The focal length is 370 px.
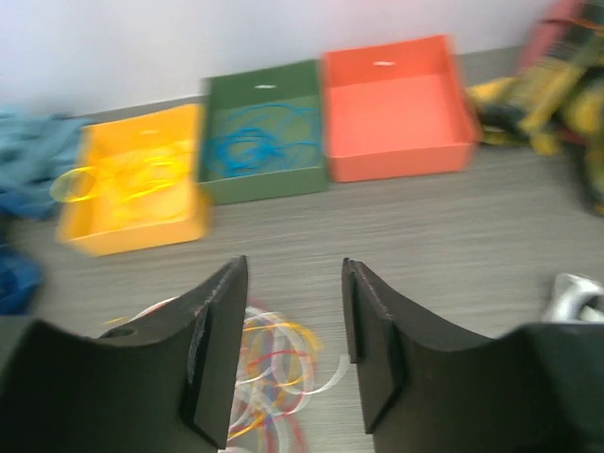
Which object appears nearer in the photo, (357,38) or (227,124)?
(357,38)

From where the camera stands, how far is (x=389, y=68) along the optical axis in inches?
22.40

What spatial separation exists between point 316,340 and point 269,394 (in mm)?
76

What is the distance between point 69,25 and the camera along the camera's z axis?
53.9cm

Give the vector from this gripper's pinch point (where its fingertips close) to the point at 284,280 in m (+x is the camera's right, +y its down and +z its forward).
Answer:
(-0.021, 0.050, 0.311)

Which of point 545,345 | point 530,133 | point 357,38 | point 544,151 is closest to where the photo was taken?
point 545,345

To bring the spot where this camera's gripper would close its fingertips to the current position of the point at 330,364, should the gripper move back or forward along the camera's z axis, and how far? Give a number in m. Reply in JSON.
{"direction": "forward", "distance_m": 0.254}

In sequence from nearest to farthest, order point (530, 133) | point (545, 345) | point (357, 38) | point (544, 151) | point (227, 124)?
point (545, 345), point (530, 133), point (544, 151), point (357, 38), point (227, 124)

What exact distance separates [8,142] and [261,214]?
0.40m

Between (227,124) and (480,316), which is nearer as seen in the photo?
(480,316)

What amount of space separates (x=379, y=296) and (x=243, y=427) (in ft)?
1.15

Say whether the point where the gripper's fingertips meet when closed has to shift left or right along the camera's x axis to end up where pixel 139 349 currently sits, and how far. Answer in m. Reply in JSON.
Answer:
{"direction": "left", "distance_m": 0.021}

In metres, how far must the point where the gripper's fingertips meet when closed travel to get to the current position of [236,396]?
0.31

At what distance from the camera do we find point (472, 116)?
1.566 ft

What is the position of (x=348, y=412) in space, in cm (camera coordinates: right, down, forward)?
(4.7, 19.2, 37.9)

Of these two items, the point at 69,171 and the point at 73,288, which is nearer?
the point at 73,288

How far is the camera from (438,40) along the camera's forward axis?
52.7 cm

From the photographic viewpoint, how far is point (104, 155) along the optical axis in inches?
23.24

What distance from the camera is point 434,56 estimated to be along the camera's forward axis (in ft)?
1.80

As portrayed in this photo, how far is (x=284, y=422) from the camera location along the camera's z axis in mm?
383

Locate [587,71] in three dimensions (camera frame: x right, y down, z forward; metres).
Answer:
(0.302, -0.165, 0.389)

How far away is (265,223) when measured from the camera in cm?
50.5

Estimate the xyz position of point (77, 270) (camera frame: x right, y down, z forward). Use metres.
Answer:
(-0.322, 0.063, 0.523)

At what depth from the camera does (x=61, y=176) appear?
0.58 m

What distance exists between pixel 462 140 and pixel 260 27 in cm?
33.3

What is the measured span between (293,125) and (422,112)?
0.636 feet

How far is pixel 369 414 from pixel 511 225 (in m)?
0.41
